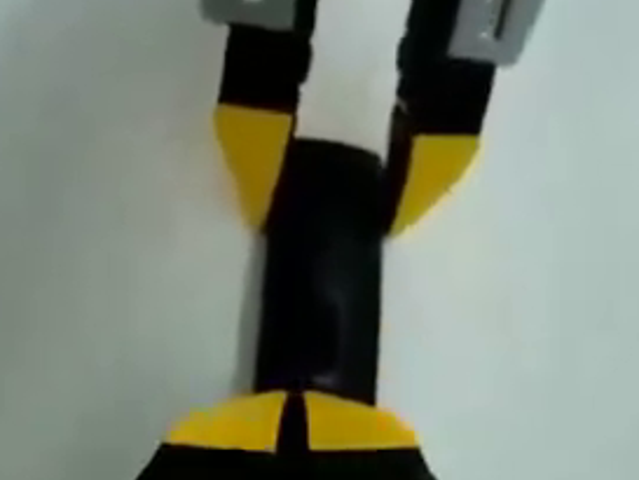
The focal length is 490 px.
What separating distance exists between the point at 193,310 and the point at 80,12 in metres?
0.134

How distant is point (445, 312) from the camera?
6.88 inches

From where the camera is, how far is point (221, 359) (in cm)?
15.4

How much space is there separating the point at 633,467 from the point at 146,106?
257mm

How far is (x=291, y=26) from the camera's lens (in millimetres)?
112

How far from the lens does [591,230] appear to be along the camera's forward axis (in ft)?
0.654

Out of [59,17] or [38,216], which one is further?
[59,17]

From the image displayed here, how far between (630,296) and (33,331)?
0.240m

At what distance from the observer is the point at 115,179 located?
16.2 cm

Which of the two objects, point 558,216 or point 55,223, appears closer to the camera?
point 55,223

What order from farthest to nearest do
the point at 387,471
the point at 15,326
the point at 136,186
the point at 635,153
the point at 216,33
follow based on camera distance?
the point at 635,153 > the point at 216,33 > the point at 136,186 > the point at 15,326 > the point at 387,471

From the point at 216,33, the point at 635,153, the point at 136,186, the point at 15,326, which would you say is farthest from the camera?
the point at 635,153

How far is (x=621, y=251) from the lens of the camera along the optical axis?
20.0 centimetres

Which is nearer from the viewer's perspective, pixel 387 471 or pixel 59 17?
pixel 387 471

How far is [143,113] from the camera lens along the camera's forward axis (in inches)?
6.74

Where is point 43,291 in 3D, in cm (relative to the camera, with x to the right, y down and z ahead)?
(-9.1, 2.0, 14.7)

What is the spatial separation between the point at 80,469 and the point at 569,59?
0.934 feet

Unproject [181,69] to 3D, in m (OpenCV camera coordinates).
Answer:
(-0.054, -0.066, 0.179)

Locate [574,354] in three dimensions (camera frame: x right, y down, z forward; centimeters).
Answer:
(10.4, 5.1, 18.1)

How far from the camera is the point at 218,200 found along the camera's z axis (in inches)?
6.63

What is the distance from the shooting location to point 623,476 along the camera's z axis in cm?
17.1

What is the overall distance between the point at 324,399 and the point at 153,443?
66mm

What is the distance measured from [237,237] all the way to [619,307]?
0.166 meters
